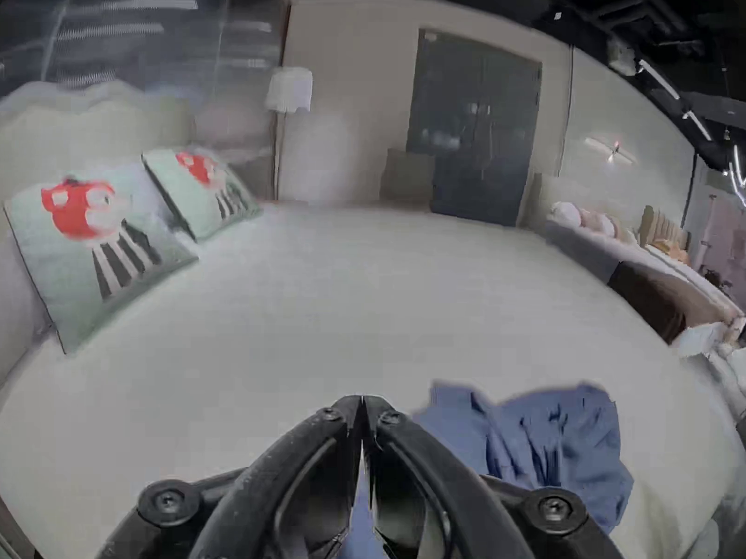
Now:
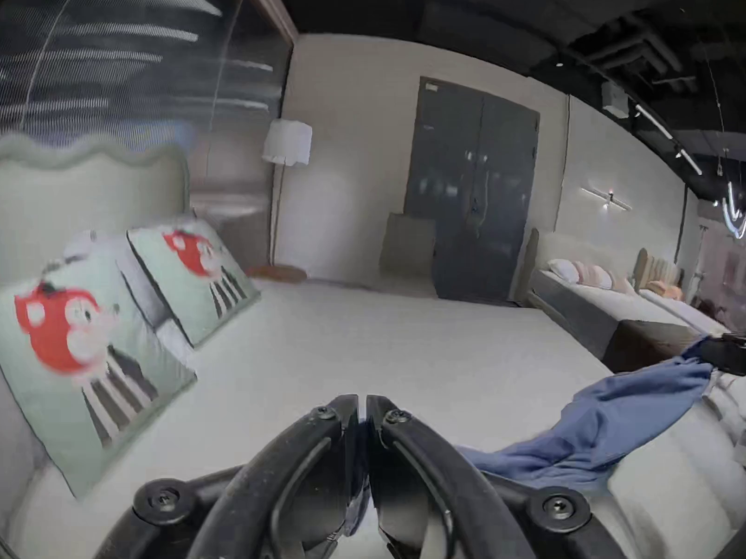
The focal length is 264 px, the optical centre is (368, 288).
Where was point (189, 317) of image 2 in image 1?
[195, 217]
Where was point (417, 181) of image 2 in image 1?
[419, 130]
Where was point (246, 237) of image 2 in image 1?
[251, 175]
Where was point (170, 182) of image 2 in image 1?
[178, 122]
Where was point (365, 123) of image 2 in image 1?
[365, 71]
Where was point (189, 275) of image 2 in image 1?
[196, 184]
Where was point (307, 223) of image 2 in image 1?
[310, 167]
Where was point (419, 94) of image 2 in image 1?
[418, 44]
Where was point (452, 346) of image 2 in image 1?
[442, 245]
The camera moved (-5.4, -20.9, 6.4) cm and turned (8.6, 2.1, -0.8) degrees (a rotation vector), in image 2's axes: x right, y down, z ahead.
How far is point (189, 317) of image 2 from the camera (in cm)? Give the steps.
Same point in image 1: (195, 217)
Lens distortion: too large to triangulate
Depth by eye ~ 65.9 cm
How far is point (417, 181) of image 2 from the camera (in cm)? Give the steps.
Same point in image 1: (419, 130)
Lens distortion: too large to triangulate
Depth by eye ~ 253.3 cm
